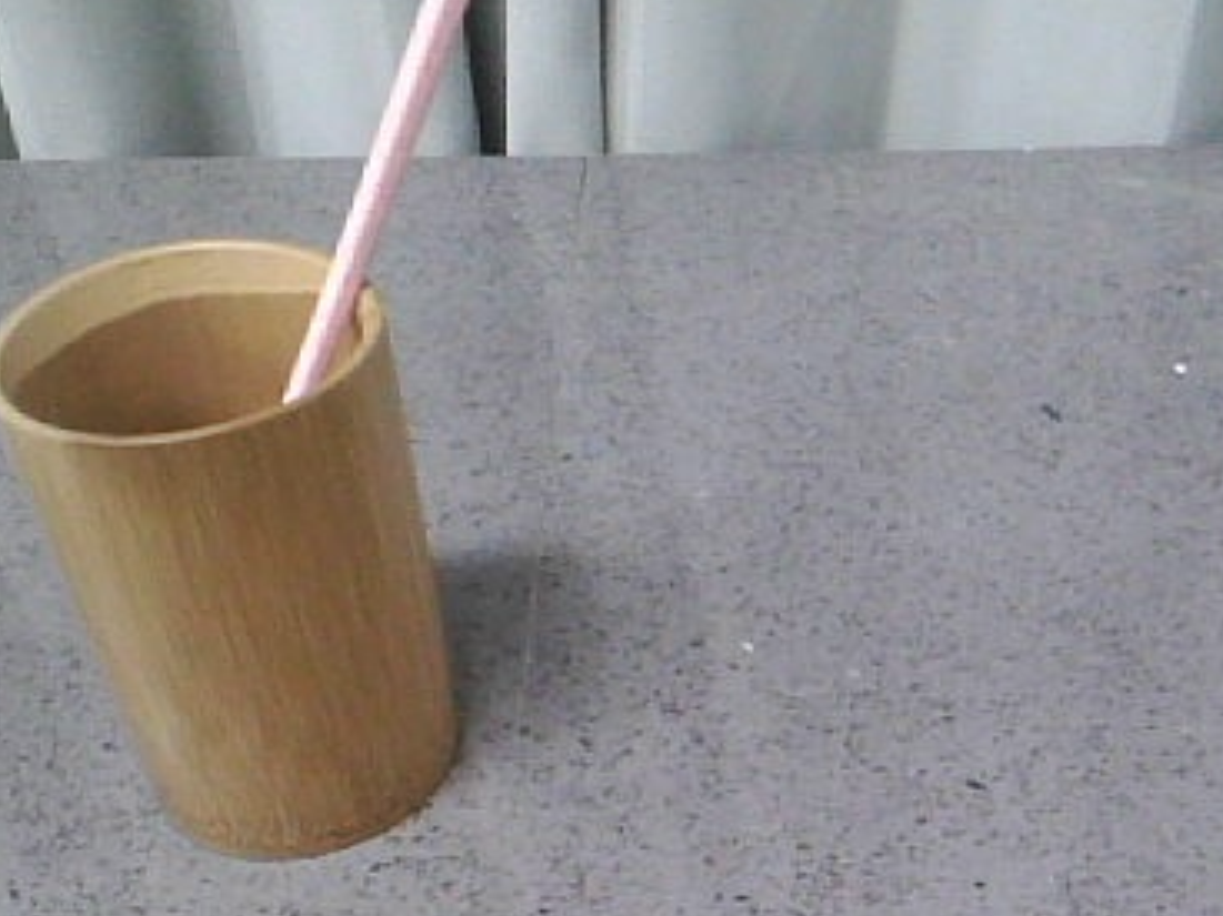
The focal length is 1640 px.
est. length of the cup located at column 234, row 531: 14.5 cm
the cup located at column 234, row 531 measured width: 7.8 cm
